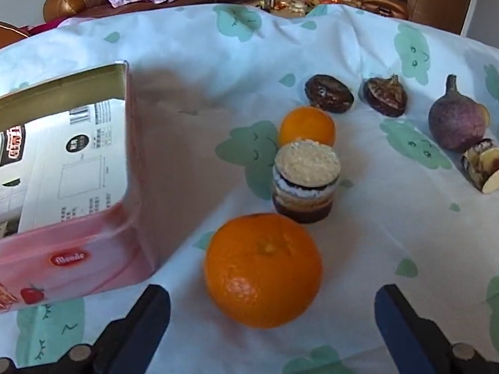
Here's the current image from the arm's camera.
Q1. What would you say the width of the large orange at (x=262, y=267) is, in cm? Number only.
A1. 4.5

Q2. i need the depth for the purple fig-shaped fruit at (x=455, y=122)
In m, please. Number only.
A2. 0.198

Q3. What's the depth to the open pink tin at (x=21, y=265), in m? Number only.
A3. 0.095

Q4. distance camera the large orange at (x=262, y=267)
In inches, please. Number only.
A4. 4.2

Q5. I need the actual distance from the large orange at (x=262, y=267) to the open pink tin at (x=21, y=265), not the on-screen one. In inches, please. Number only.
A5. 3.9

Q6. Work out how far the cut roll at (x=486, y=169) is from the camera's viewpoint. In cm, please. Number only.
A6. 18.0

